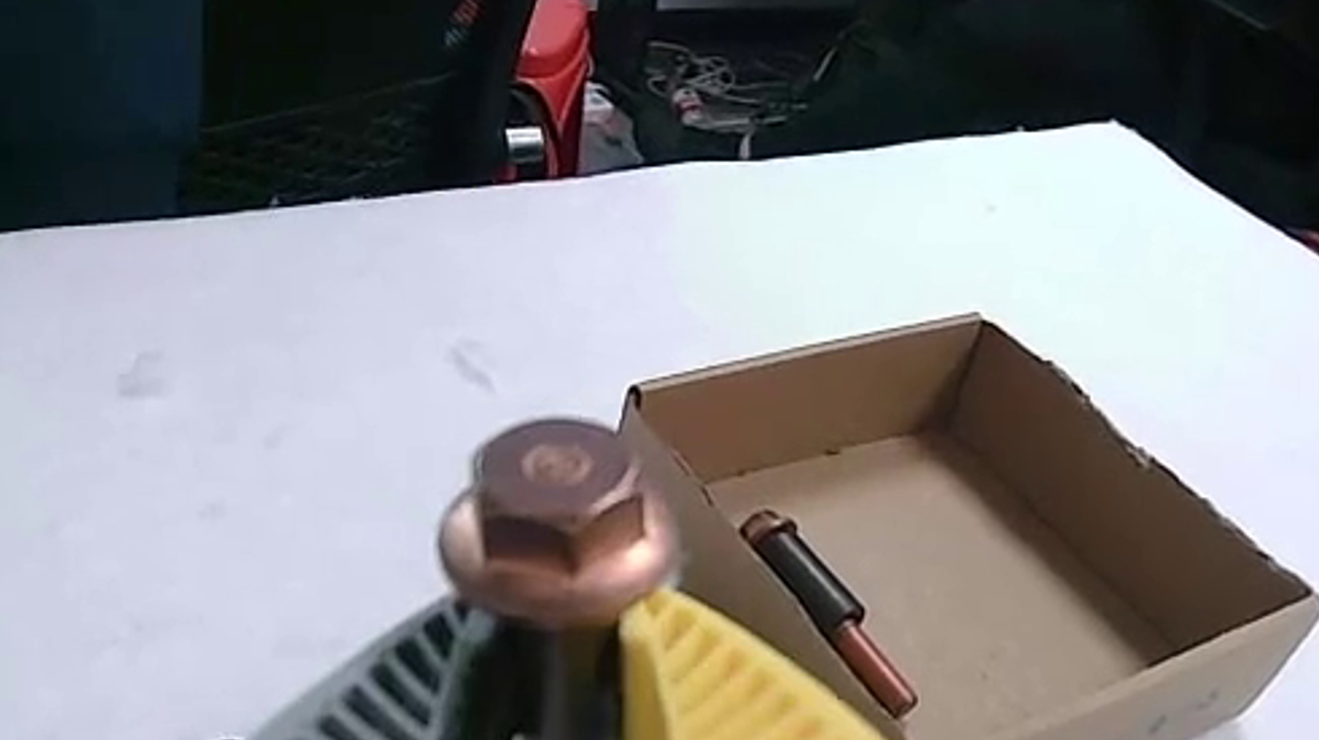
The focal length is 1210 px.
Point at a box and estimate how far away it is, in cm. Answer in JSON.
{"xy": [1080, 617], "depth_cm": 47.7}
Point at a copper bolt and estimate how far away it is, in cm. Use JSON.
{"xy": [558, 536], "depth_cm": 11.9}
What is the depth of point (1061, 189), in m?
0.782
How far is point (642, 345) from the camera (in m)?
0.555
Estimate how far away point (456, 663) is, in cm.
11.7
